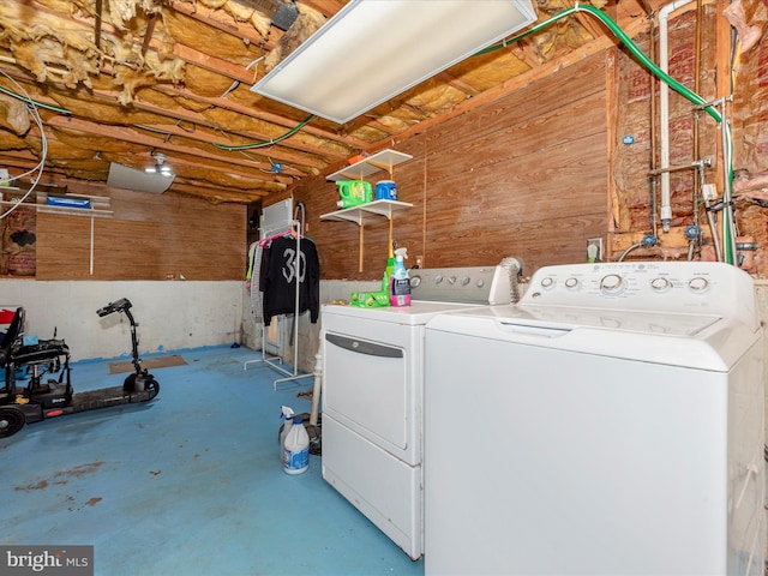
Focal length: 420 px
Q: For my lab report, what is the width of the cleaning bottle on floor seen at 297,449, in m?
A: 0.11 m
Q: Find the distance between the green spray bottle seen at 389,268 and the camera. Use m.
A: 1.89 m
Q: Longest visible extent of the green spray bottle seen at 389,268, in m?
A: 0.23 m
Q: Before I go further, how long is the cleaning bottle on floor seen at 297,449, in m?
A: 0.26 m
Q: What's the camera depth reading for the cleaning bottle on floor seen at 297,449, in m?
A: 1.98 m
